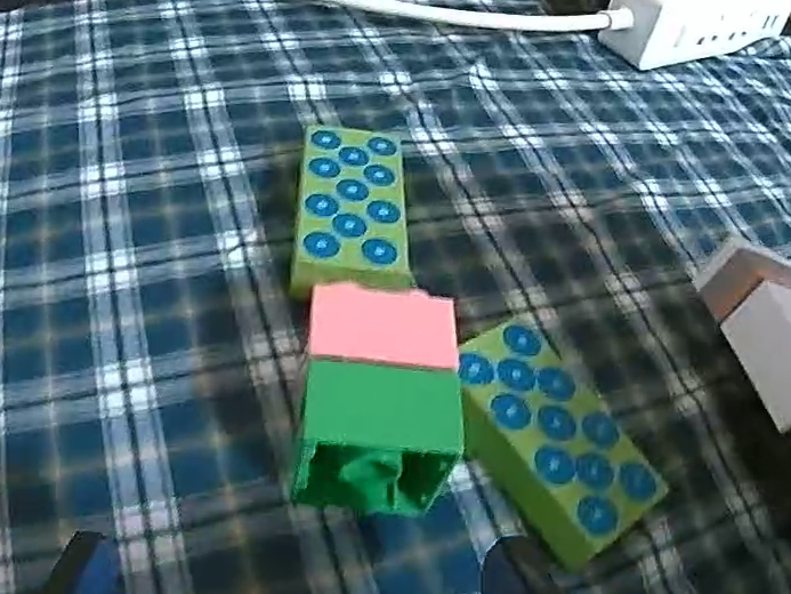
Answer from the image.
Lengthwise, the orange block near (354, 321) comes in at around 3 centimetres.
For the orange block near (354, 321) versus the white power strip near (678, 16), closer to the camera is the orange block.
